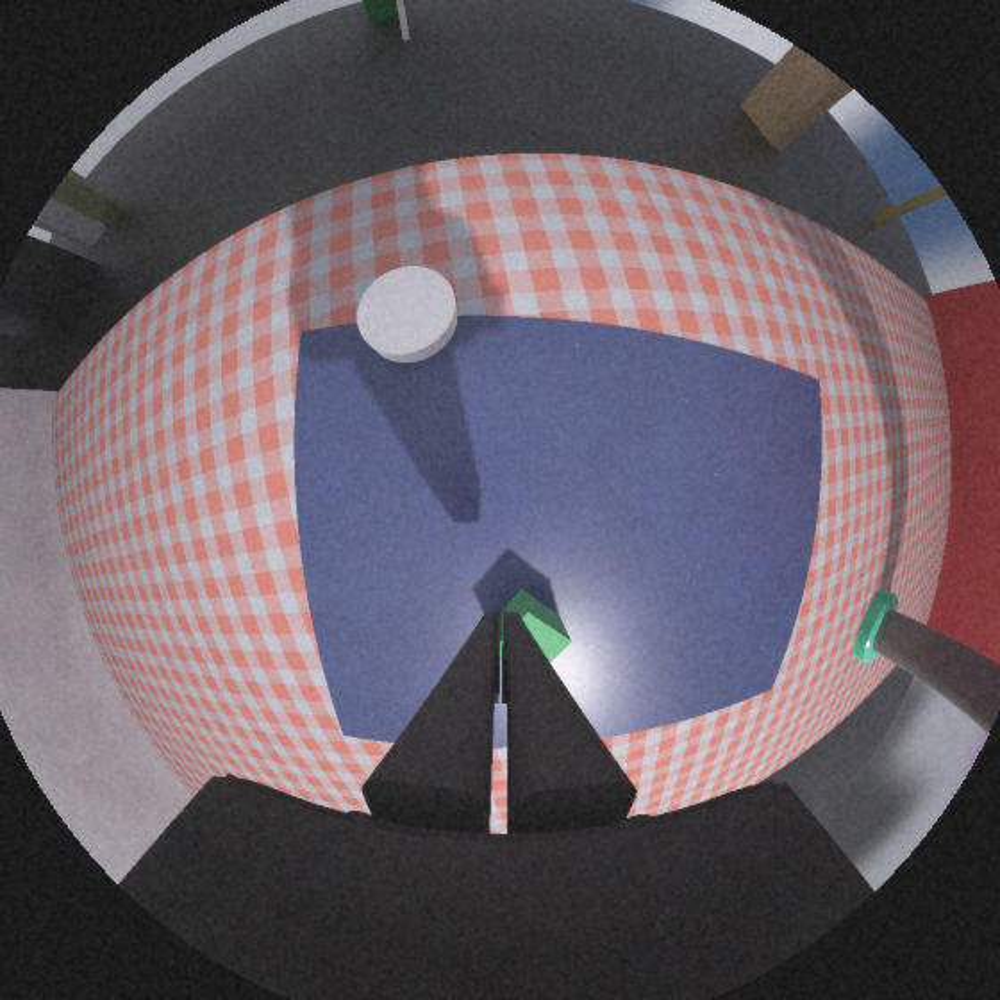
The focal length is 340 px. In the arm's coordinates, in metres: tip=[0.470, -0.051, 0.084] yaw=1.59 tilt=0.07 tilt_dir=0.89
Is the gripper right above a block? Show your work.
Block: pixel (540, 625)
Where the gripper would land: (496, 585)
Offset right in the image ≈ 0.019 m
Offset up in the image ≈ -0.009 m
Image right, in the arm's axes = (cos(yaw), sin(yaw)) = (cos(1.59), sin(1.59)) = (-0.019, 1.000)
Image up, in the arm's axes = (-sin(yaw), cos(yaw)) = (-1.000, -0.019)
Move = offset right × image right + offset up × image up = 0.019 × (-0.019, 1.000) + (-0.009) × (-1.000, -0.019) = (0.009, 0.019) m
Target = tip + move = (0.470, -0.051) + (0.009, 0.019) = (0.479, -0.032) m
Length of the move = √(0.009² + 0.019²) = 0.021 m
Lined up (within 0.02 m)? 0.021 ≥ 0.02, so no
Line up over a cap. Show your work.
Cap: pixel (408, 313)
Where the gripper would land: (496, 585)
Offset right in the image ≈ -0.043 m
Offset up in the image ≈ 0.135 m
Image right, in the arm's axes = (cos(yaw), sin(yaw)) = (cos(1.59), sin(1.59)) = (-0.019, 1.000)
Image up, in the arm's axes = (-sin(yaw), cos(yaw)) = (-1.000, -0.019)
Move = offset right × image right + offset up × image up = -0.043 × (-0.019, 1.000) + 0.135 × (-1.000, -0.019) = (-0.134, -0.046) m
Target = tip + move = (0.470, -0.051) + (-0.134, -0.046) = (0.336, -0.097) m
Length of the move = √((-0.134)² + (-0.046)²) = 0.142 m
Lined up before the move (within 0.02 m)? 0.142 ≥ 0.02, so no
